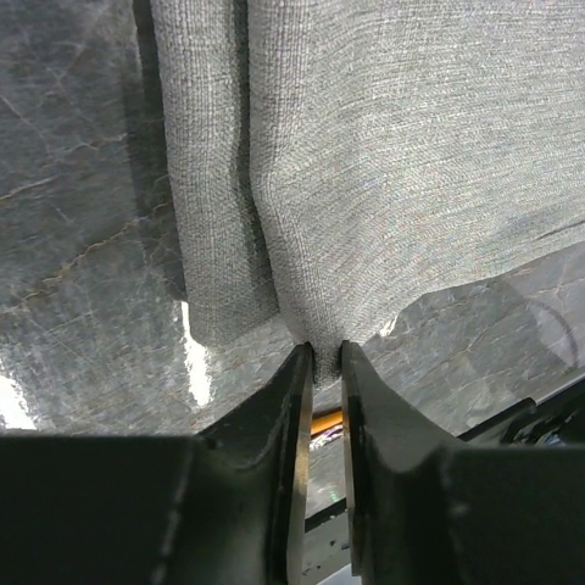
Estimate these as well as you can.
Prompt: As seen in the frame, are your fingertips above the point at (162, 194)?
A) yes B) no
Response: B) no

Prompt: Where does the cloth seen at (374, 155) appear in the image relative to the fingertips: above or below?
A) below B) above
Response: B) above

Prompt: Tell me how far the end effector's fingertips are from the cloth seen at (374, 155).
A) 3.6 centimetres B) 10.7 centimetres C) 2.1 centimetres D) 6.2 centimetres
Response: D) 6.2 centimetres

